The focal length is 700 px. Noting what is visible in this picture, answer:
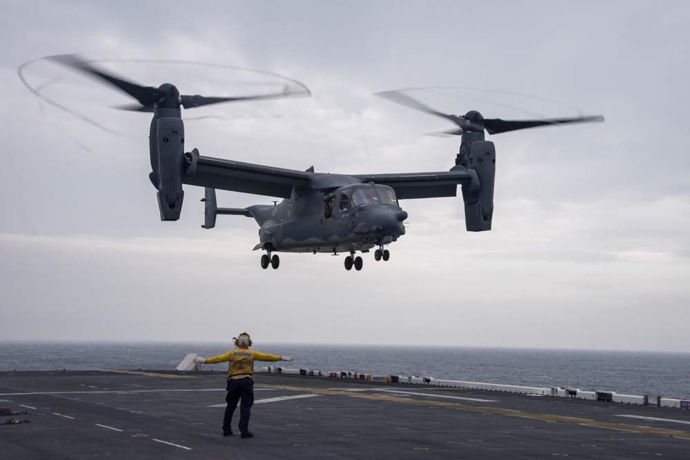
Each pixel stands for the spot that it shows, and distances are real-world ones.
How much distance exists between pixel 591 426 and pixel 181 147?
17732 millimetres

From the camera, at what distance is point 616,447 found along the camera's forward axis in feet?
45.1

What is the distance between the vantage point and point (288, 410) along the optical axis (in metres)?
20.0

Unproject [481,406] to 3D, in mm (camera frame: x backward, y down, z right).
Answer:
(-22531, 5692, 4414)

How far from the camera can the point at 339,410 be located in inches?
798

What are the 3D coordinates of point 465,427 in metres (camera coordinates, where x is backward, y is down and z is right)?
(-16.89, 4.77, 2.91)

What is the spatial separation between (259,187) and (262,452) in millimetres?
22459

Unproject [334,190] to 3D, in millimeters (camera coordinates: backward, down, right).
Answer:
(-31250, -1758, -478)

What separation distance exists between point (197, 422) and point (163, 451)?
4449mm

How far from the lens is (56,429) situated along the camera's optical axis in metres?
15.3

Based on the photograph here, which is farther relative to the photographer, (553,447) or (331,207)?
(331,207)

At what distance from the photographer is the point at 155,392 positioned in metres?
26.1

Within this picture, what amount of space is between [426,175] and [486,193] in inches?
119

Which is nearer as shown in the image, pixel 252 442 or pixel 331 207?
pixel 252 442

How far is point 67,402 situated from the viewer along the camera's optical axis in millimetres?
21438

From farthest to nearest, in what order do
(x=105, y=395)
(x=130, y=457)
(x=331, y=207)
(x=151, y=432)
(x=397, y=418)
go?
(x=331, y=207) → (x=105, y=395) → (x=397, y=418) → (x=151, y=432) → (x=130, y=457)

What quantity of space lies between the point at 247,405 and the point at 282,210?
69.7 ft

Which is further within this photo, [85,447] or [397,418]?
[397,418]

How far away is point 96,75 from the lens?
87.3 ft

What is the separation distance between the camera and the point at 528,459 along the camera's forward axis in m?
12.1

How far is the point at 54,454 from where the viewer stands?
472 inches

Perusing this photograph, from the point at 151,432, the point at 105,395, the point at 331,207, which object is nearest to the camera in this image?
the point at 151,432

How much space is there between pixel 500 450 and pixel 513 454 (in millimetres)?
522
